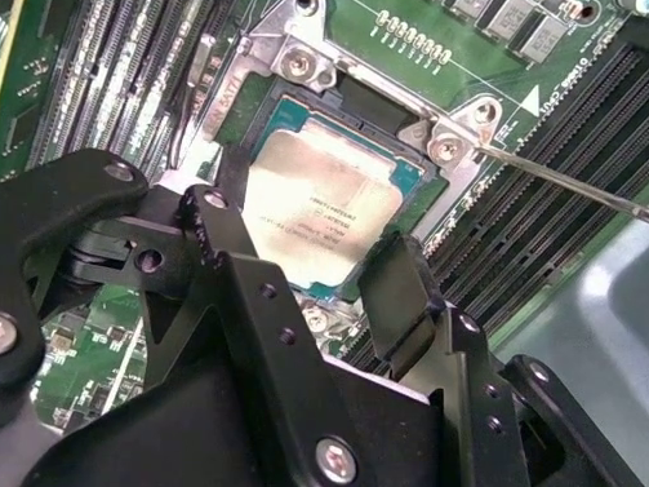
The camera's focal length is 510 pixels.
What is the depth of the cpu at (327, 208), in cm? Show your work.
Actual size ~ 4.4 cm
Edge pixels: (250, 166), (378, 236)
Size in pixels = sqrt((378 - 250)**2 + (236 - 166)**2) = 146 px
Distance from the camera = focal length * actual size / size in pixels = 510 * 4.4 / 146 = 15.4 cm
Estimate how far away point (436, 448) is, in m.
0.083
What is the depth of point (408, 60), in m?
0.134
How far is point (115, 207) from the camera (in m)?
0.097
